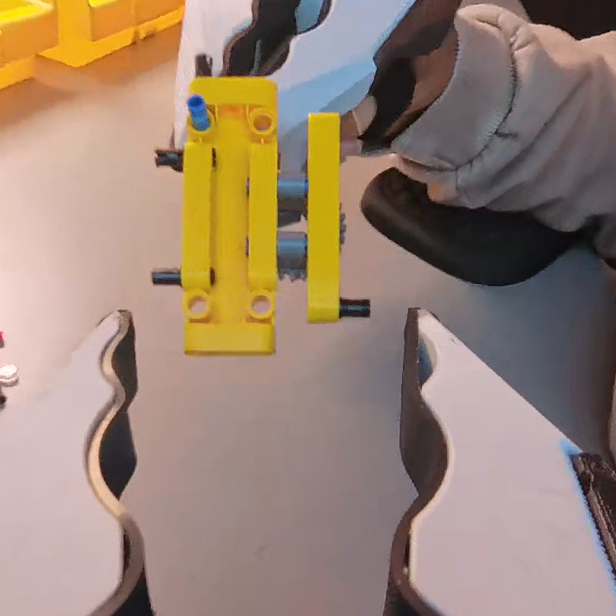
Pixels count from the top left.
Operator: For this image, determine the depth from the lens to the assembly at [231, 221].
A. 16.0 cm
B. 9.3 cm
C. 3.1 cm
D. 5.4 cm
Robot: A
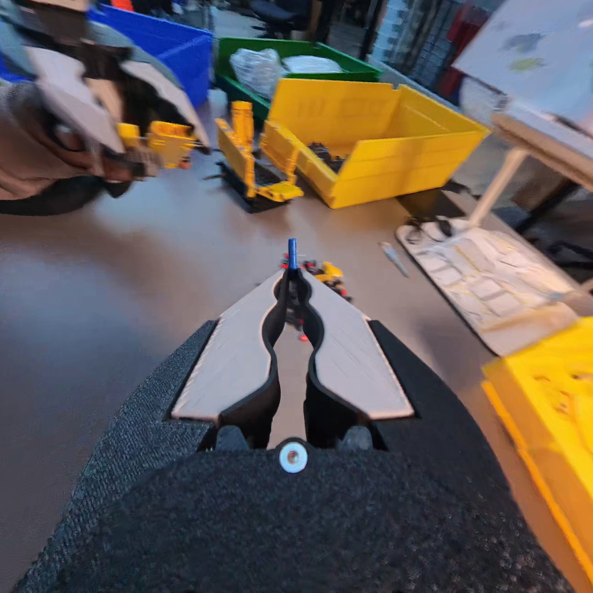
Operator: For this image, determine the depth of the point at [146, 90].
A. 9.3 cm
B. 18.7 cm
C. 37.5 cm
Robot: B
